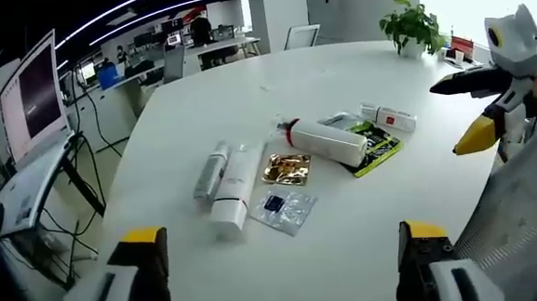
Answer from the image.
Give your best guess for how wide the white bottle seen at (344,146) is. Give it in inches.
About 1.8 in across.
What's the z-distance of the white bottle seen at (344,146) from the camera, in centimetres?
It's roughly 27.3 cm from the lens.
